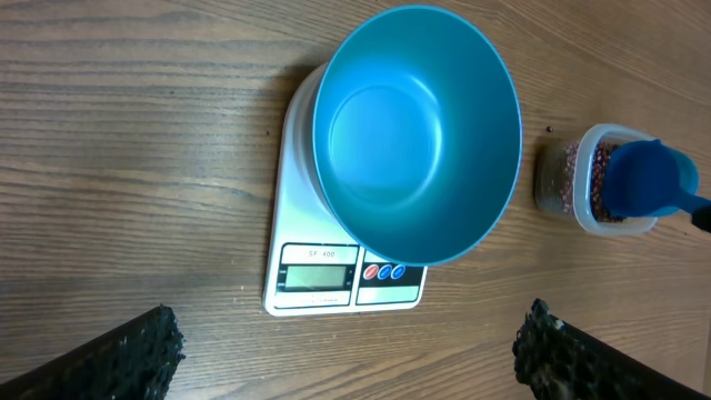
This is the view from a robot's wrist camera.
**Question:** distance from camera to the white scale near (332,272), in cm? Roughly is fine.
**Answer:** 30

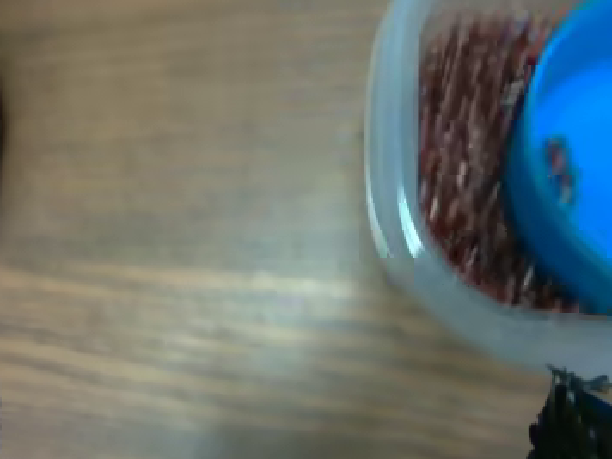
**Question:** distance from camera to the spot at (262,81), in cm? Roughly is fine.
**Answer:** 22

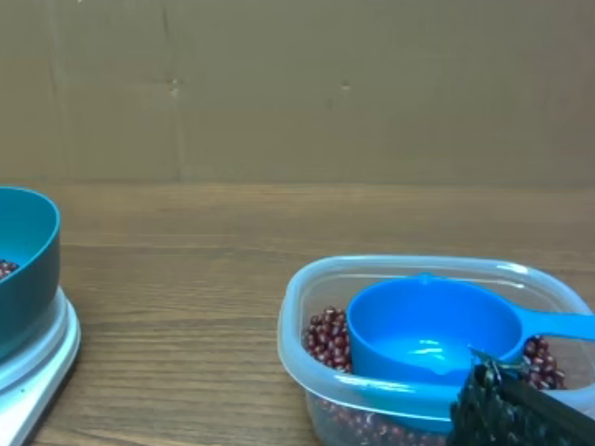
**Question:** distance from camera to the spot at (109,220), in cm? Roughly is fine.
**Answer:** 55

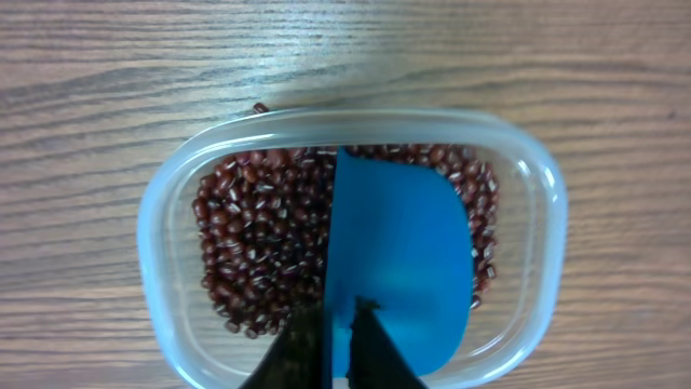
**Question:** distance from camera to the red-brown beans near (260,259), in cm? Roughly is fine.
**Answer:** 16

